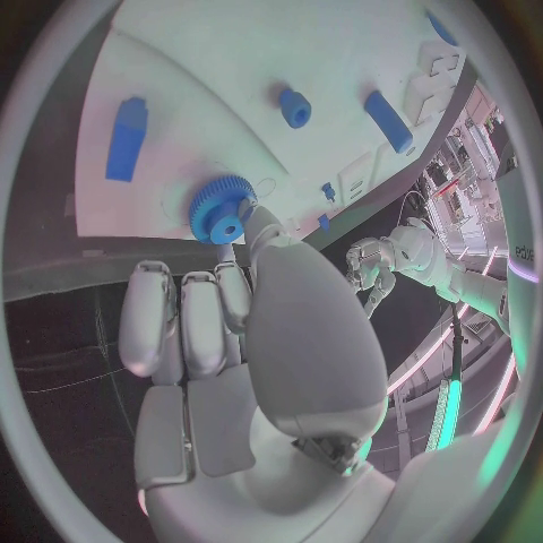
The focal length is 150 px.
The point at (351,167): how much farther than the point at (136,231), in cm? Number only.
6.3
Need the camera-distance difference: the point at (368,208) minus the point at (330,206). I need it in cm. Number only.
14.3
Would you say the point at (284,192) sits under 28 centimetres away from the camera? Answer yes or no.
Yes
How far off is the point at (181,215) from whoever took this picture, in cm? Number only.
11.8
